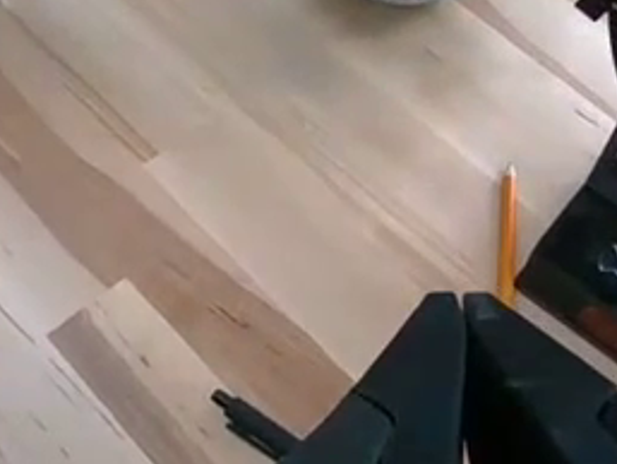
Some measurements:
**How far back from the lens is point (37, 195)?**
Close to 0.407 m.

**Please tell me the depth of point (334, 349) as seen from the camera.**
Roughly 0.371 m from the viewpoint.

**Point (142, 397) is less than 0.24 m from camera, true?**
no

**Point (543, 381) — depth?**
It's 0.076 m away.

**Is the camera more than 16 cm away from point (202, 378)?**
yes

